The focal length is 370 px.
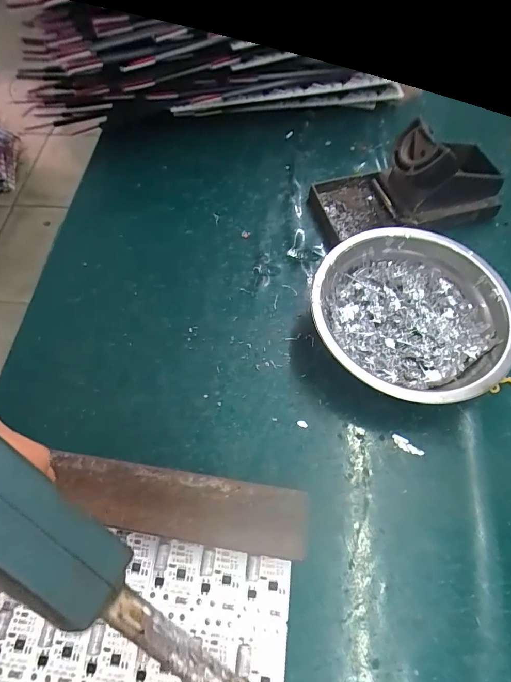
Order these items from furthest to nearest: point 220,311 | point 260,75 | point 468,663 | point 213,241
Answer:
point 260,75 > point 213,241 > point 220,311 > point 468,663

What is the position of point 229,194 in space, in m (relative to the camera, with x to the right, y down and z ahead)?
(-0.023, -0.133, 0.335)

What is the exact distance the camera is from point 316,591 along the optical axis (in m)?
0.20

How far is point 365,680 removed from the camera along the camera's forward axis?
185mm

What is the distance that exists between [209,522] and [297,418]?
0.08 meters

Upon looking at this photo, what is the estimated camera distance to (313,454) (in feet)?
0.77

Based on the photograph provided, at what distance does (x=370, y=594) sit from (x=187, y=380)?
166 millimetres

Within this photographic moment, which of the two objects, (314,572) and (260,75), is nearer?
(314,572)

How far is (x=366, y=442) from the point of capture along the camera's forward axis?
0.24m

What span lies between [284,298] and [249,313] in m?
0.03

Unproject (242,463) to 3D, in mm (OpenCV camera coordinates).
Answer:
(-8, 77, 232)

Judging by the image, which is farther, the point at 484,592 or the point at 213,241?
the point at 213,241

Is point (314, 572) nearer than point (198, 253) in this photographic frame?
Yes

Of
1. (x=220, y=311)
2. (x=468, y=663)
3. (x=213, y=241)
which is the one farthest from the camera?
(x=213, y=241)

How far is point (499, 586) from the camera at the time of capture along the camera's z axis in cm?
20.1

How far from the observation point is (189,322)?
277mm

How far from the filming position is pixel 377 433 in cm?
23.8

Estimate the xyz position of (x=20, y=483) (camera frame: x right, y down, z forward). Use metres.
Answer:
(-0.075, 0.045, 0.118)

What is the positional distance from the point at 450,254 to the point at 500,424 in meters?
0.12

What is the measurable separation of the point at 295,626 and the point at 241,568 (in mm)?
39

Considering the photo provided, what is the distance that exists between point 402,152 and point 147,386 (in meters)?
0.26

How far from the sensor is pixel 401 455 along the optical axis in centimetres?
23.2

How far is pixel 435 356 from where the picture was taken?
0.25m
